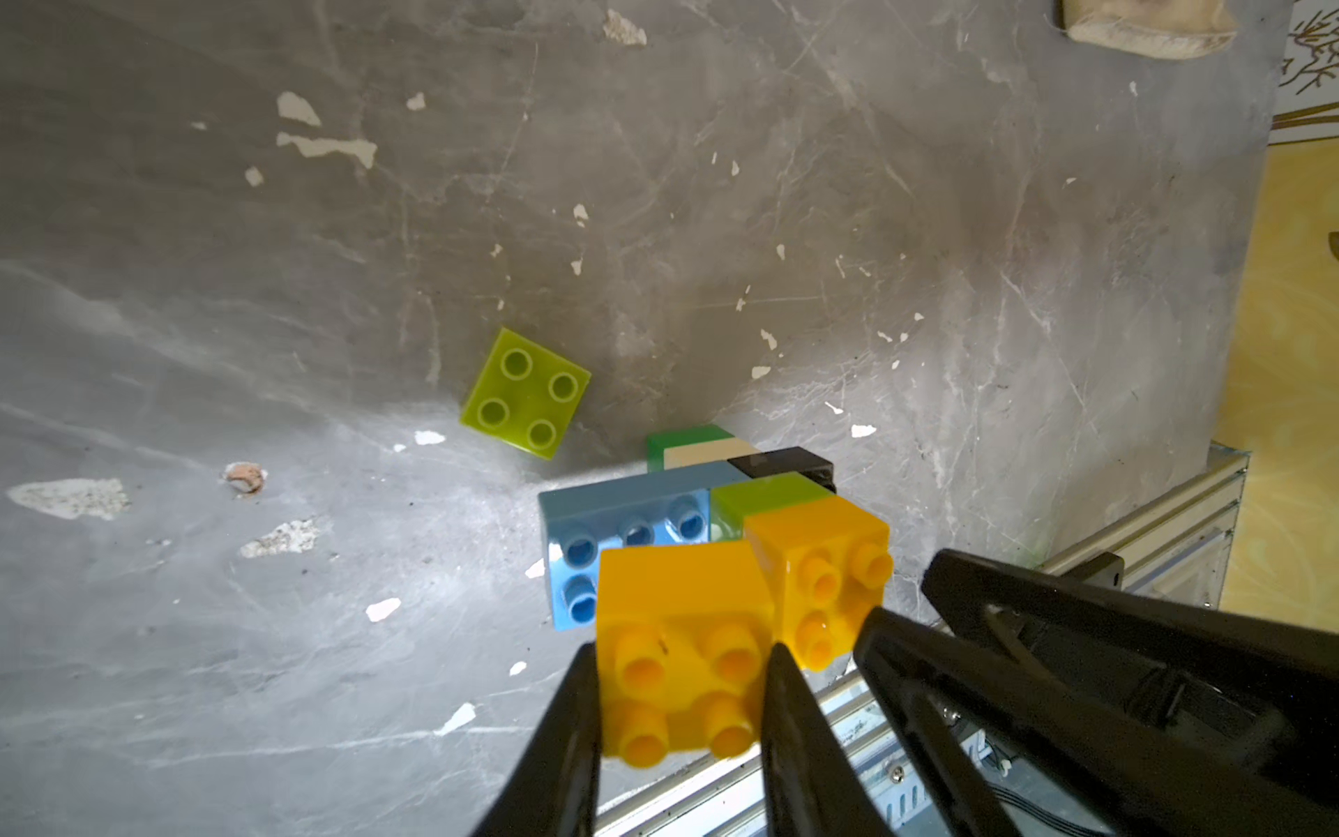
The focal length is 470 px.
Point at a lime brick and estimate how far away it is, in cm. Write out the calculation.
Position in the image: (527, 393)
Endpoints: (503, 441), (548, 349)
Size in the image = sqrt((548 - 503)^2 + (441 - 349)^2) = 102 px
Physical size: about 3.1 cm
Depth = focal length * physical size / size in the image = 470 * 3.1 / 102 = 14.3 cm
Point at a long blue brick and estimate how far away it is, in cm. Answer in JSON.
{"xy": [648, 510], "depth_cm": 13.8}
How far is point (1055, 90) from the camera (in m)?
0.246
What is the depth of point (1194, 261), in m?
0.335
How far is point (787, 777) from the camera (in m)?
0.071
